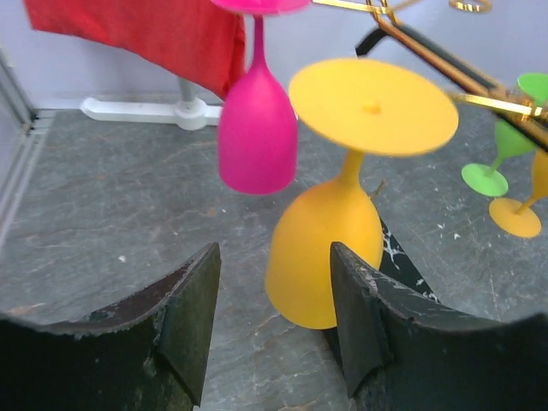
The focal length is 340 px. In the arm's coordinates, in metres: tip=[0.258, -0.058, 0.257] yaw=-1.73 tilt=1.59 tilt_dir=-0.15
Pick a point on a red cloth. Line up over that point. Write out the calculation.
Red cloth: pixel (191, 38)
Spot straight below the gripper: (262, 384)
Offset right in the picture ≈ -0.079 m
Offset up in the picture ≈ 0.240 m
Picture right, in the arm's axes = (cos(yaw), sin(yaw)) = (cos(-1.73), sin(-1.73)) = (-0.159, -0.987)
Picture up, in the arm's axes = (-sin(yaw), cos(yaw)) = (0.987, -0.159)
Move = offset right × picture right + offset up × picture up = -0.079 × (-0.159, -0.987) + 0.240 × (0.987, -0.159) = (0.249, 0.040) m
Target = tip + move = (0.258, -0.058) + (0.249, 0.040) = (0.507, -0.018) m
Length of the move = √(0.249² + 0.040²) = 0.252 m
Already lined up (within 0.02 m)? 0.252 ≥ 0.02, so no
